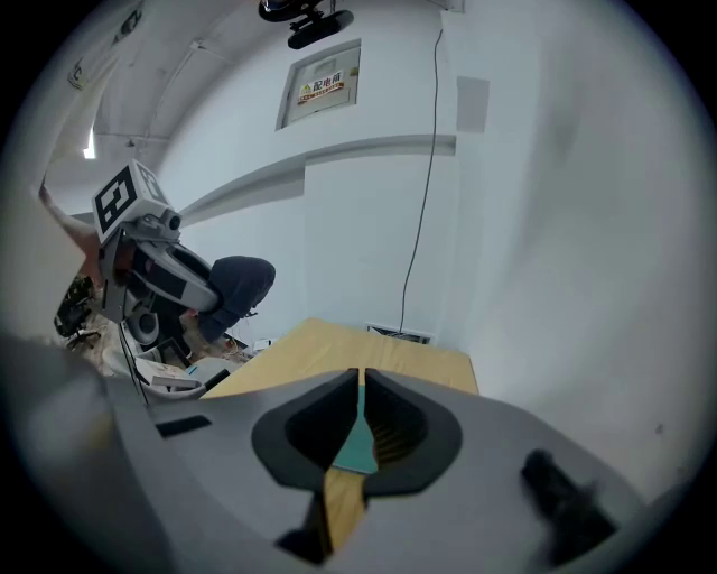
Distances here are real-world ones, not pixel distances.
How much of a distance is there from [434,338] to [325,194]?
81.6cm

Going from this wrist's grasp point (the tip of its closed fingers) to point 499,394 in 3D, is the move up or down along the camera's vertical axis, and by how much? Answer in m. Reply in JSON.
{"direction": "down", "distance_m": 0.178}

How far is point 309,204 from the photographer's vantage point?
0.764 metres

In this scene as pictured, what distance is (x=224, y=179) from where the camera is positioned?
0.893 m

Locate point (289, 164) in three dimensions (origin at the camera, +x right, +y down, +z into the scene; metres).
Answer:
(-0.374, -0.644, 0.749)

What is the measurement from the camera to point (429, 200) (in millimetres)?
579

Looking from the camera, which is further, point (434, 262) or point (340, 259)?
point (340, 259)

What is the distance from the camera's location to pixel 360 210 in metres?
0.686

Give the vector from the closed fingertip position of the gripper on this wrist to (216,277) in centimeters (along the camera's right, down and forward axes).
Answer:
(-13.0, -6.1, 2.7)

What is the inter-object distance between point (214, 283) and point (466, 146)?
78.3 cm

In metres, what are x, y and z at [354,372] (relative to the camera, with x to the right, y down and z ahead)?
(-0.003, 0.055, 0.099)

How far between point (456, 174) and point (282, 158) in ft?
2.630

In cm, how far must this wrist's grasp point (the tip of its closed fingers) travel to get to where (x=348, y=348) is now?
45.4

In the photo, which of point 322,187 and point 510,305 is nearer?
point 510,305

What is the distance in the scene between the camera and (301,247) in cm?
95.8

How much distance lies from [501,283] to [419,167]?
50.9cm

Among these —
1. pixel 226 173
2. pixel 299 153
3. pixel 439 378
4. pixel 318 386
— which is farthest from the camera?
pixel 226 173

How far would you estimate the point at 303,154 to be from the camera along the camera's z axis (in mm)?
660

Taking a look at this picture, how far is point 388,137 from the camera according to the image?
0.522 metres

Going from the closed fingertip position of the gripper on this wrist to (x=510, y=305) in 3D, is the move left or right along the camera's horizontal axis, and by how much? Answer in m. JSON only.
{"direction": "right", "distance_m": 0.348}

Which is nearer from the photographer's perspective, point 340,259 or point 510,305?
point 510,305

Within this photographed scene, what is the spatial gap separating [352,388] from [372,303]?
2.238ft

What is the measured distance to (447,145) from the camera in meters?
0.494

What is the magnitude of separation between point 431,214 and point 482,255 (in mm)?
237

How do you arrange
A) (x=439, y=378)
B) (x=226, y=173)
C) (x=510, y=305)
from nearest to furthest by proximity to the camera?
(x=510, y=305) < (x=439, y=378) < (x=226, y=173)

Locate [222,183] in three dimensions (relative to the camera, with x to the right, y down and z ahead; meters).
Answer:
(-0.990, -0.736, 0.909)

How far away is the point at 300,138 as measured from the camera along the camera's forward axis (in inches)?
25.00
